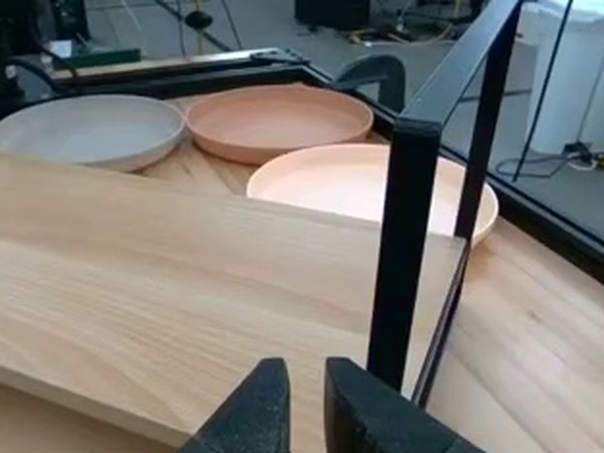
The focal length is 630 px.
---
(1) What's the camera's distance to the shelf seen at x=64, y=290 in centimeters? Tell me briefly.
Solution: 31.2 centimeters or so.
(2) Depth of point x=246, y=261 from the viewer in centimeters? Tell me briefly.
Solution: About 34.7 centimeters from the camera.
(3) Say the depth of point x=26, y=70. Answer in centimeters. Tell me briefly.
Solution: Roughly 71.2 centimeters from the viewpoint.
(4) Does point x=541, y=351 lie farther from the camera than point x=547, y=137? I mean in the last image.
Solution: No.
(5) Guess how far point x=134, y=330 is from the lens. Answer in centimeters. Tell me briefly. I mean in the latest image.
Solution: The depth is 28.7 centimeters.
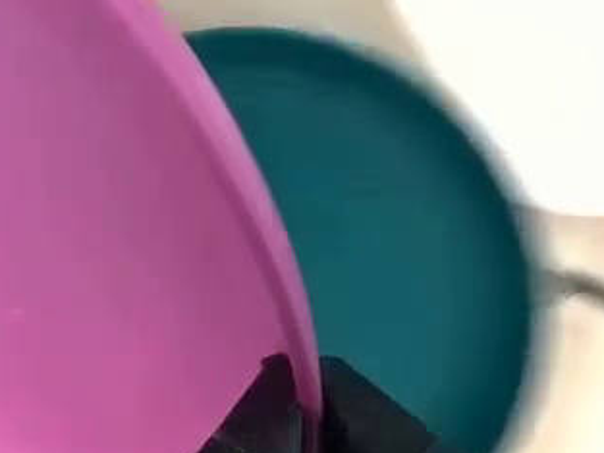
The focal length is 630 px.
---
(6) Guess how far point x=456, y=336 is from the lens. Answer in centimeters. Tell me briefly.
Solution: Approximately 20.4 centimeters.
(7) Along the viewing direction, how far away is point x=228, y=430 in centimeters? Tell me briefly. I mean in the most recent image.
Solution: Approximately 7.4 centimeters.
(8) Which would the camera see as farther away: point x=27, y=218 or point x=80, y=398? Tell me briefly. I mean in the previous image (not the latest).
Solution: Point x=27, y=218 is farther.
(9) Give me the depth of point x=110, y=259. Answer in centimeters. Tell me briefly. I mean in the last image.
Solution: It's 11.2 centimeters away.
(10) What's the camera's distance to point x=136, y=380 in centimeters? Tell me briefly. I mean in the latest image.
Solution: Around 12.3 centimeters.
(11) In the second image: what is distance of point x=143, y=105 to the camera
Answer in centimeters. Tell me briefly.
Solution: Somewhere near 9.6 centimeters.
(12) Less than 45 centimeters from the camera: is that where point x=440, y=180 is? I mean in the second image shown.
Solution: Yes.
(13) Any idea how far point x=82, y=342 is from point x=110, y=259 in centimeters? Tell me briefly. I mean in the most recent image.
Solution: Somewhere around 2.3 centimeters.
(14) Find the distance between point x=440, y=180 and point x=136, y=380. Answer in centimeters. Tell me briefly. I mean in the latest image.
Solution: Around 11.2 centimeters.
